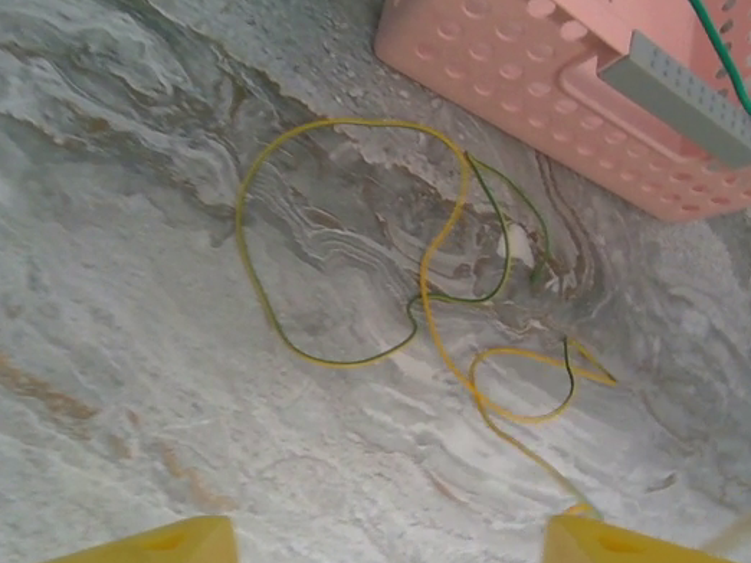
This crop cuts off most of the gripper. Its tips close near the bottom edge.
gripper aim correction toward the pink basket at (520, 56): 1.8 inches to the right and 2.9 inches up.
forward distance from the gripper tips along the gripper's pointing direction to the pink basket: 6.1 inches.
